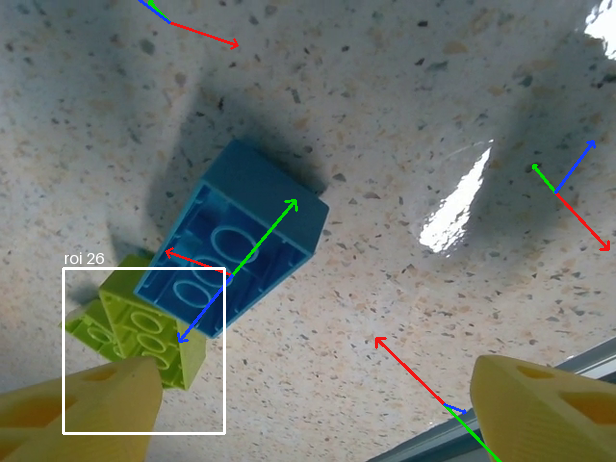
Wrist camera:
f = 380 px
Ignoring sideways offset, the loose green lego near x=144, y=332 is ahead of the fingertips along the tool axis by 2 inches.
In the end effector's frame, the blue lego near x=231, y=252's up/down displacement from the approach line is 1 inch up.
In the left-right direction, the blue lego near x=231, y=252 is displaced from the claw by 1 inch left.
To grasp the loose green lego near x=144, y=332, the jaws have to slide left.
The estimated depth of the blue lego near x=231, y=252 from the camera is 4 inches.
